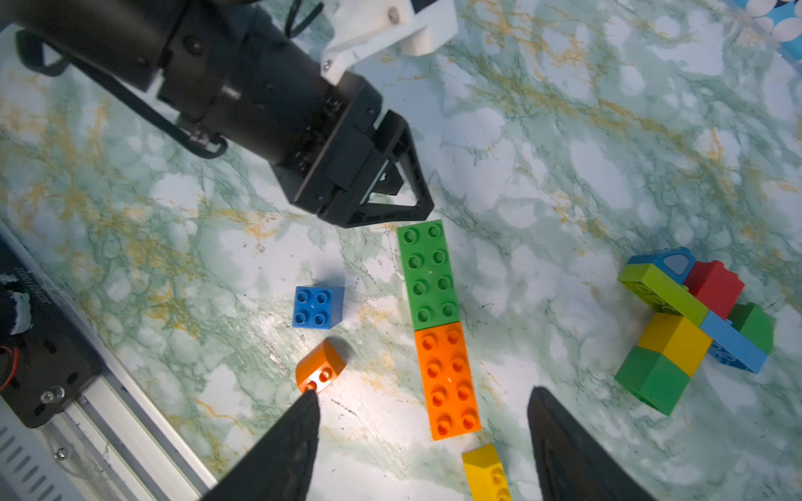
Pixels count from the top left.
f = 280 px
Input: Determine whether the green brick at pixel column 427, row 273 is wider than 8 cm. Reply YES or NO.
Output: NO.
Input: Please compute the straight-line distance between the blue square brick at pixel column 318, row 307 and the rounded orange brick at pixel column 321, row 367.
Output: About 4.8 cm.
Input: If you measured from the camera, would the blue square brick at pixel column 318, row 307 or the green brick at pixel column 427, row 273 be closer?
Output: The green brick.
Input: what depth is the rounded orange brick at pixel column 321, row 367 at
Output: About 24.0 cm.
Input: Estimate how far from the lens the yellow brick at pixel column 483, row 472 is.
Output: About 23.6 cm.
